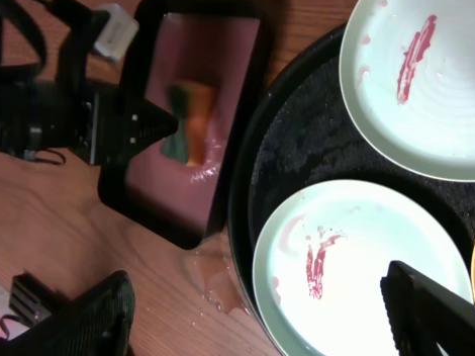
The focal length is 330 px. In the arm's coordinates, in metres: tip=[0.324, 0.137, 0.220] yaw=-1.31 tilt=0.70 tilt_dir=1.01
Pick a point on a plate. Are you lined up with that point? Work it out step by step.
Plate: pixel (348, 226)
Going straight down, the gripper lands at: (375, 226)
Error right in the image ≈ -0.024 m
Error up in the image ≈ 0.000 m
Image right, in the arm's axes = (cos(yaw), sin(yaw)) = (cos(-1.31), sin(-1.31)) = (0.258, -0.966)
Image up, in the arm's axes = (-sin(yaw), cos(yaw)) = (0.966, 0.258)
Move = error right * image right + error up * image up = -0.024 * (0.258, -0.966) + 0.000 * (0.966, 0.258) = (-0.006, 0.023) m
New position = tip + move = (0.324, 0.137) + (-0.006, 0.023) = (0.318, 0.160) m
Distance to move = sqrt((-0.006)^2 + 0.023^2) = 0.024 m
Lined up (within 0.02 m)? 0.024 >= 0.02, so no
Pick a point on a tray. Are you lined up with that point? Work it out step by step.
Tray: pixel (305, 148)
Going straight down, the gripper lands at: (375, 226)
Error right in the image ≈ -0.065 m
Error up in the image ≈ 0.073 m
Image right, in the arm's axes = (cos(yaw), sin(yaw)) = (cos(-1.31), sin(-1.31)) = (0.258, -0.966)
Image up, in the arm's axes = (-sin(yaw), cos(yaw)) = (0.966, 0.258)
Move = error right * image right + error up * image up = -0.065 * (0.258, -0.966) + 0.073 * (0.966, 0.258) = (0.054, 0.082) m
New position = tip + move = (0.324, 0.137) + (0.054, 0.082) = (0.378, 0.219) m
Distance to move = sqrt(0.054^2 + 0.082^2) = 0.098 m
Lined up (within 0.02 m)? 0.098 >= 0.02, so no
